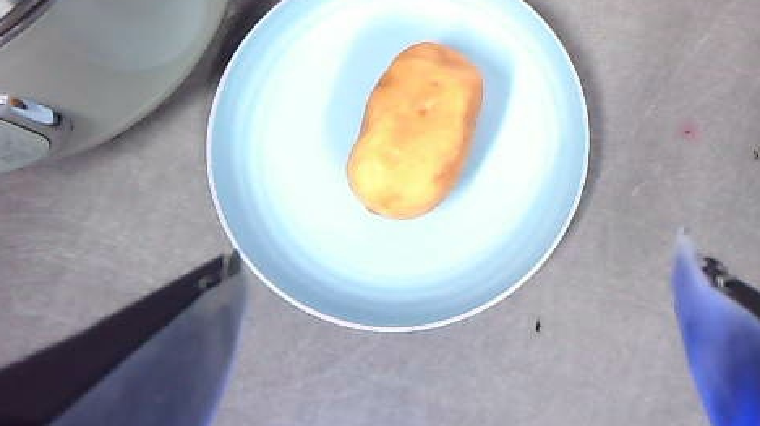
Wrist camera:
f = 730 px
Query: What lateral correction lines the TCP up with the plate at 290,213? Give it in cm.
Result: 9.2 centimetres left, more or less.
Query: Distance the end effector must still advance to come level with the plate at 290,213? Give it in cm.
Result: About 23.5 centimetres along the axis.
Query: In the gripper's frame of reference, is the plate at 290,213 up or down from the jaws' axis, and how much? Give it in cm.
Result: The gripper should go 11.2 centimetres down.
